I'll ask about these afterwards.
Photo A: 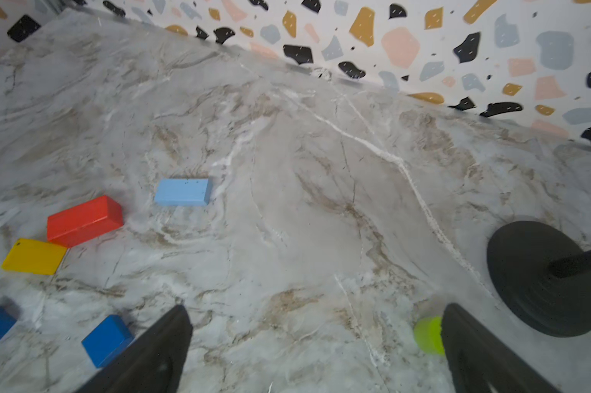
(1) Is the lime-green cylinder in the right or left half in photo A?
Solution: right
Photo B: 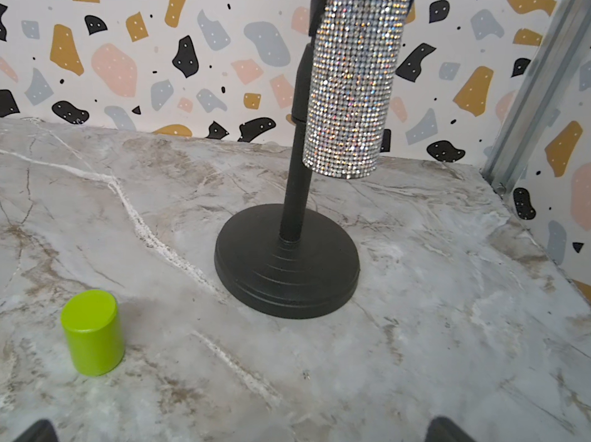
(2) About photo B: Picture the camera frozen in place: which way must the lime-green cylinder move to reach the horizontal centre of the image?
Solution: right
